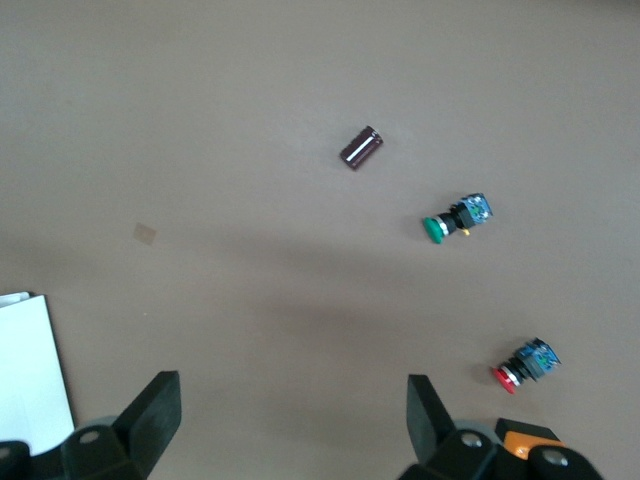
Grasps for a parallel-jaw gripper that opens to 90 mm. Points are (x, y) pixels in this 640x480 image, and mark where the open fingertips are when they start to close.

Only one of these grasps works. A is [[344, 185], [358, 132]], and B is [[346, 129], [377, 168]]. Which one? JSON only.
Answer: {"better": "B", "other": "finger_hits_object"}

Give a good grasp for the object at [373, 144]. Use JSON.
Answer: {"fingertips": [[347, 135], [375, 163]]}

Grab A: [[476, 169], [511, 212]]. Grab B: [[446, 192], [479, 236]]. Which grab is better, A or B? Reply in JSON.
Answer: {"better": "B", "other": "misses"}

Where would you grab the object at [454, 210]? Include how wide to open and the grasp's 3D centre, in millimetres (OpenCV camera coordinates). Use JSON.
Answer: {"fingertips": [[445, 199], [465, 239]], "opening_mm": 60, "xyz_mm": [173, -28, 504]}

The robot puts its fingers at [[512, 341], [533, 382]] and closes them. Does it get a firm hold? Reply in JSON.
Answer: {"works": true}

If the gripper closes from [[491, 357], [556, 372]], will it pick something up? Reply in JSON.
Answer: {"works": false, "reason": "slips"}

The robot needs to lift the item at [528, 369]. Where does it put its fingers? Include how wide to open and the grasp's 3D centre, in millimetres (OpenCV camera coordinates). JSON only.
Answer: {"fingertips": [[496, 383], [549, 342]], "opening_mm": 90, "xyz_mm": [272, 166, 524]}

